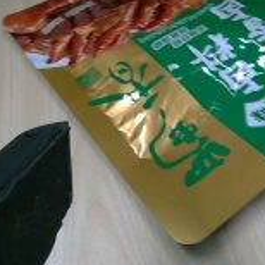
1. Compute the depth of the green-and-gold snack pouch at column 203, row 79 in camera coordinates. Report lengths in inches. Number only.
8.4
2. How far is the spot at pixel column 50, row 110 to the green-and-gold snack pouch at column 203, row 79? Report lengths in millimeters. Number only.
96
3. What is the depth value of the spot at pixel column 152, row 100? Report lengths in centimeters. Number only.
21.2
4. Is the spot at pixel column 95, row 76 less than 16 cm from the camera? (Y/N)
N
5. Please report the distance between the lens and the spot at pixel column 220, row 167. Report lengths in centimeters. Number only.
17.7
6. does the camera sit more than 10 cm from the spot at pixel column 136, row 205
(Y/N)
Y
